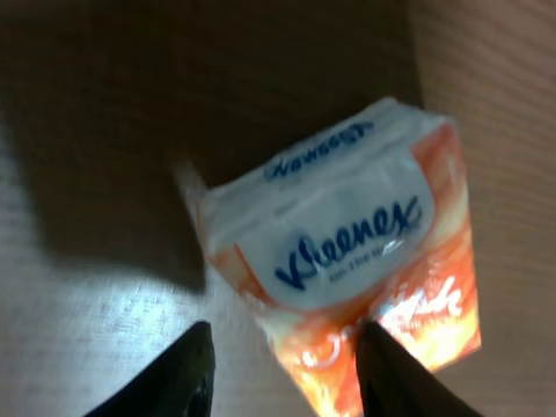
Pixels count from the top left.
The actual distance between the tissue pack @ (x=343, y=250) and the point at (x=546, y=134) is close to 3.5in.
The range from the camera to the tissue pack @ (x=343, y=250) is 3.2in.
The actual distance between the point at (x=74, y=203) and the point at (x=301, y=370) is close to 2.6in.
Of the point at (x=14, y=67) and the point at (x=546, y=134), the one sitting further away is the point at (x=546, y=134).
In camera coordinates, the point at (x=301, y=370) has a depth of 3.6in.
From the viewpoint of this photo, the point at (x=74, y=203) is 3.3in away.
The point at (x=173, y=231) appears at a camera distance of 3.7in.
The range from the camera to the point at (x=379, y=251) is 3.2in.
